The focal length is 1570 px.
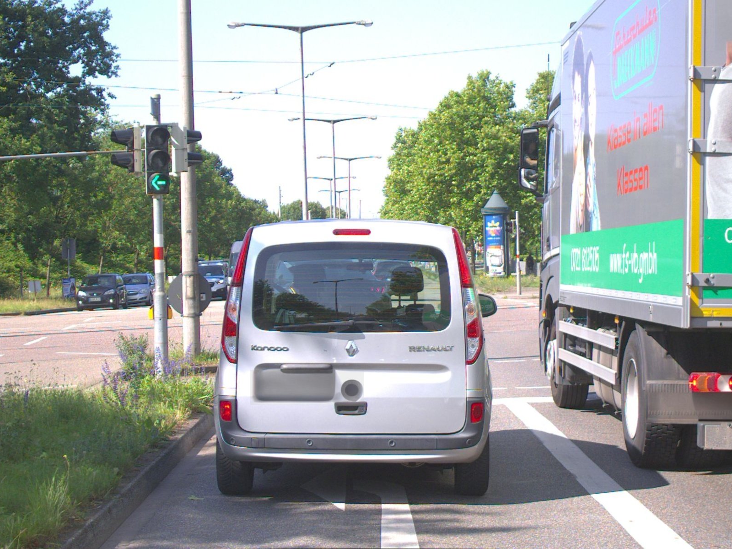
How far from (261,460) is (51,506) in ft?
5.79

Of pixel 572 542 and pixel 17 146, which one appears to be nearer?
pixel 572 542

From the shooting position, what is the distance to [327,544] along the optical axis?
341 inches

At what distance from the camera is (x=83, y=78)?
2847 inches

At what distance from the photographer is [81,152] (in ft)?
221

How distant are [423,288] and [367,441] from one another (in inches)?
80.1

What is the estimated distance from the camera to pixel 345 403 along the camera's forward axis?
373 inches

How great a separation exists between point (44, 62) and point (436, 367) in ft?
212

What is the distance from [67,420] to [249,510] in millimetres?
2831

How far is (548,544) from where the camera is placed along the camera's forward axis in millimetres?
8720

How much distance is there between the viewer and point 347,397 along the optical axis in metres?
9.43

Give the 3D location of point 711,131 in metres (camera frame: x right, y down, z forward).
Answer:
(1.99, -0.82, 9.02)

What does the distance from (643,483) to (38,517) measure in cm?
466

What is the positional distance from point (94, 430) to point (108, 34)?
207 ft

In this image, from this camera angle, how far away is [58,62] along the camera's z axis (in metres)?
71.0

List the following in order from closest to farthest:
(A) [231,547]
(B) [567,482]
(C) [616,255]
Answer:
(A) [231,547], (B) [567,482], (C) [616,255]

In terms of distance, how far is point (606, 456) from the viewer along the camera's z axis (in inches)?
480

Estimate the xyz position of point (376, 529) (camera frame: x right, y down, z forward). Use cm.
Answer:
(6, 146, 906)

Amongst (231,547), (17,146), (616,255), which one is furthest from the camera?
(17,146)

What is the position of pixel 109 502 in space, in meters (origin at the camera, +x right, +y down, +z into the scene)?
(-1.45, 1.27, 8.82)

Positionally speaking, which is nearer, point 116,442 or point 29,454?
point 29,454

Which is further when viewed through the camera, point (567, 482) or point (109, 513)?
point (567, 482)

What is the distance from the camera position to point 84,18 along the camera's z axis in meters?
72.8
